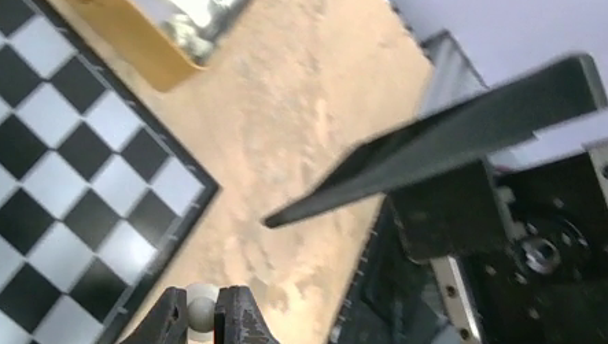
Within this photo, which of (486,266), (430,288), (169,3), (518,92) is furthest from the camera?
(430,288)

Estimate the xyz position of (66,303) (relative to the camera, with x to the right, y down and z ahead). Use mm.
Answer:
(-142, 78, 335)

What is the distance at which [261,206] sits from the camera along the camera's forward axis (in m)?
0.49

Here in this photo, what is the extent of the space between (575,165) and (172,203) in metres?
0.26

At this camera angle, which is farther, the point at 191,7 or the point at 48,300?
the point at 191,7

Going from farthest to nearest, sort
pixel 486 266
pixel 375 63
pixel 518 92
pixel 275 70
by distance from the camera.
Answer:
pixel 375 63 > pixel 275 70 > pixel 486 266 > pixel 518 92

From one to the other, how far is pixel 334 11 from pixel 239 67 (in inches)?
6.53

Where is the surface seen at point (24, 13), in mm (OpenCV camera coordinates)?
(-177, -101, 361)

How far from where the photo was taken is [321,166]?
1.829ft

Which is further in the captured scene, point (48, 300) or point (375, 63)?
point (375, 63)

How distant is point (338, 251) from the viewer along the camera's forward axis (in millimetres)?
547

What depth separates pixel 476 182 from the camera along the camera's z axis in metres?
0.25

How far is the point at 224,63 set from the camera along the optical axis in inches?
19.66

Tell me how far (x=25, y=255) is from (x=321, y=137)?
311mm

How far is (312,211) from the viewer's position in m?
0.22

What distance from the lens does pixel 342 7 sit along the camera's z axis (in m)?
0.64

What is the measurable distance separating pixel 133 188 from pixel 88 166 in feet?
0.11

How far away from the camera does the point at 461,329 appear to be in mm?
272

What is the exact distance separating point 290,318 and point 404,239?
0.769 ft

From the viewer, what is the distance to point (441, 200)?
0.852ft

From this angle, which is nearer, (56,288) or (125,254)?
(56,288)

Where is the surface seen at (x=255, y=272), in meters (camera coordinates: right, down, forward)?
(-0.039, 0.080, 0.469)

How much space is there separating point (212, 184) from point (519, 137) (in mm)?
265
